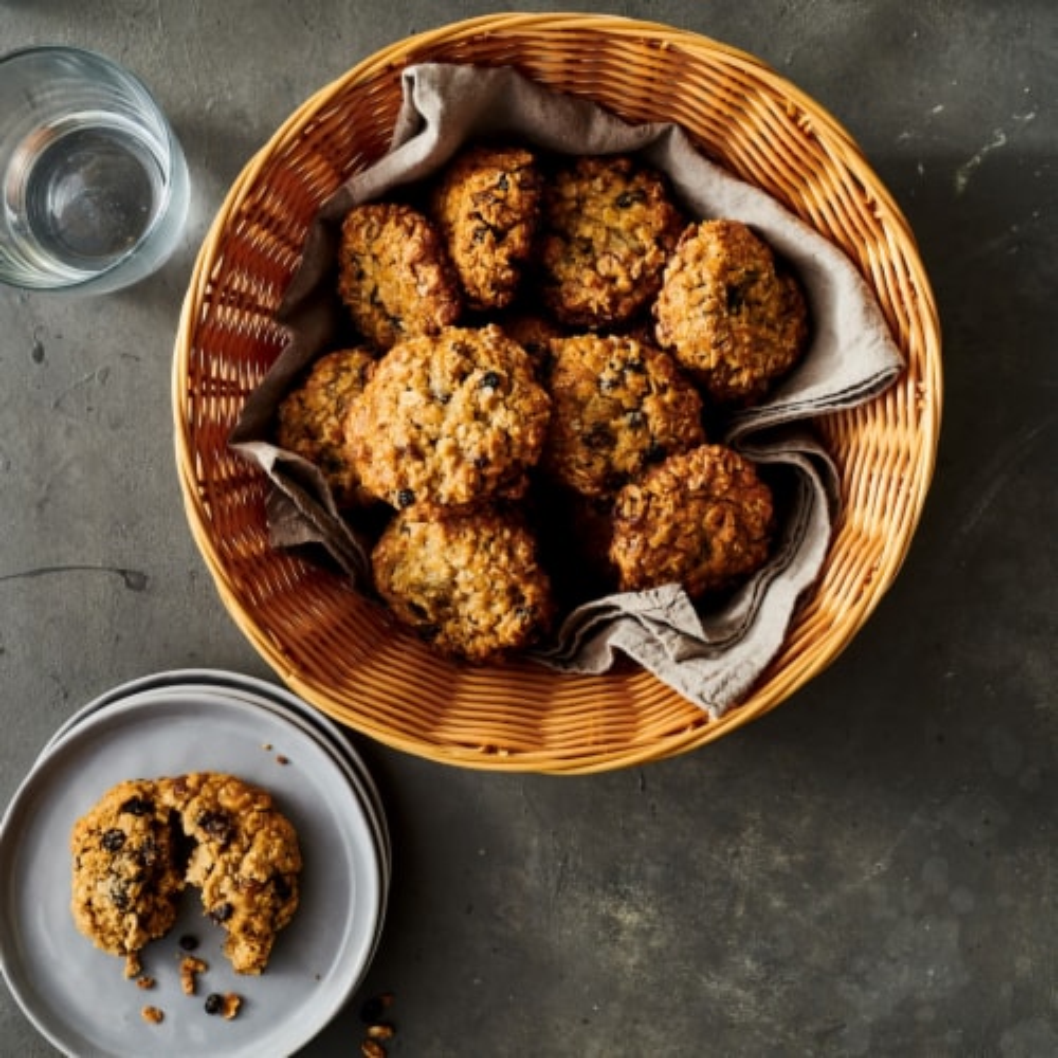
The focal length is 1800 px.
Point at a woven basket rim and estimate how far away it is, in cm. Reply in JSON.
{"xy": [775, 680], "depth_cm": 65.8}
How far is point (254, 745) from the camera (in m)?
0.76
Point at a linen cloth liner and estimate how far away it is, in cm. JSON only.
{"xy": [758, 432], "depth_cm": 71.9}
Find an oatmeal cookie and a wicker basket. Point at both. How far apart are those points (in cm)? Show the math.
Oatmeal cookie: pixel (449, 420), depth ≈ 64.6 cm
Wicker basket: pixel (250, 345), depth ≈ 71.8 cm
Offset in the image plane ≈ 8.9 cm
Depth offset = 71.8 - 64.6 = 7.2 cm
Straight-line distance = sqrt(offset in the image plane^2 + depth offset^2) = sqrt(8.9^2 + 7.2^2) = 11.4 cm
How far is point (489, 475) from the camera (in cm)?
64.7
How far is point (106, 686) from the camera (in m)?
0.80
